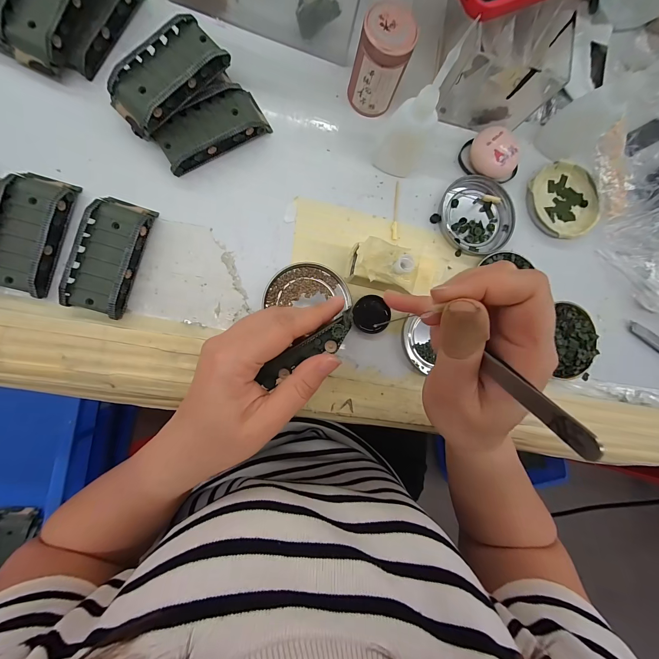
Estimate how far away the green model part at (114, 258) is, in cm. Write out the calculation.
Edges: (124, 201), (87, 309)
Physical size ≈ 9.4 cm
Size in the image = √((124 − 87)² + (309 − 201)²) = 114 px
Focal length ≈ 290 px
Distance = focal length × physical size / size in the image = 290 × 9.4 / 114 = 23.9 cm
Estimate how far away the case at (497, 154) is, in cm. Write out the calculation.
Edges: (498, 126), (498, 182)
Physical size ≈ 5.6 cm
Size in the image = 182 − 126 = 56 px
Distance = focal length × physical size / size in the image = 290 × 5.6 / 56 = 29.0 cm
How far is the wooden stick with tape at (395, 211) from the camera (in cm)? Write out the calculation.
Edges: (396, 182), (394, 242)
Physical size ≈ 5.9 cm
Size in the image = √((396 − 394)² + (242 − 182)²) = 60 px
Distance = focal length × physical size / size in the image = 290 × 5.9 / 60 = 28.5 cm
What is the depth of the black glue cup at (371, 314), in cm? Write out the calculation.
Edges: (371, 294), (371, 334)
Physical size ≈ 3.7 cm
Size in the image = 334 − 294 = 40 px
Distance = focal length × physical size / size in the image = 290 × 3.7 / 40 = 26.8 cm
